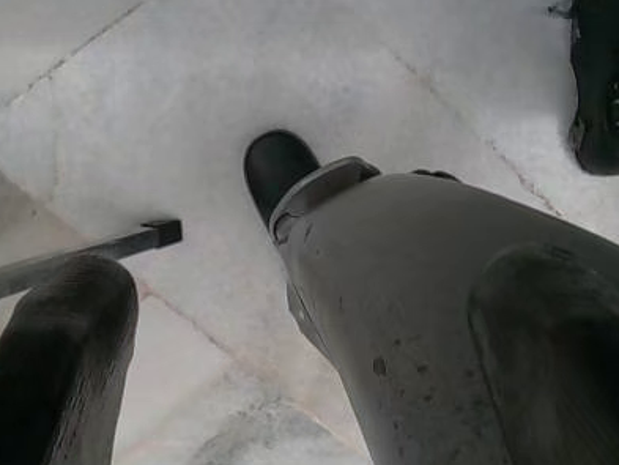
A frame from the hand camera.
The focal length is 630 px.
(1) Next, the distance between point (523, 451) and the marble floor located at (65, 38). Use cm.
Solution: Looks like 53.7 centimetres.
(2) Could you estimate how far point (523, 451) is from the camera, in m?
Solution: Close to 0.087 metres.
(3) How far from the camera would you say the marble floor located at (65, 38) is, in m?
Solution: Estimated at 0.526 metres.
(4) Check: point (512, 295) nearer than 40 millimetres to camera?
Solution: nope
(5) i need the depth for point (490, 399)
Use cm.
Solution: It's about 10.5 centimetres away.
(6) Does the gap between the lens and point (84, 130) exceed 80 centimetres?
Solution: nope
